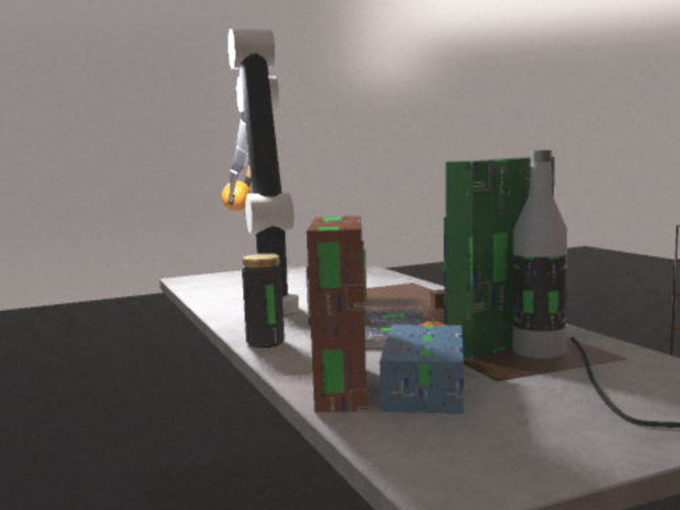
what depth is the bottle at pixel x=539, y=268 at
Report lengths in cm. 100.2cm
what depth is the box at pixel x=338, y=314 at
Report lengths in cm. 81.7cm
what depth is pixel x=375, y=334 at
Report lengths in cm. 112.8cm
what depth is the jar at pixel x=263, y=300 at
Report lengths in cm. 110.6cm
what depth is pixel x=331, y=356 at
Report lengths in cm. 82.4cm
what depth is pixel x=60, y=469 at
Report lengths in cm. 238.7cm
camera to pixel x=473, y=334 distance pls
Report lengths in cm. 101.8cm
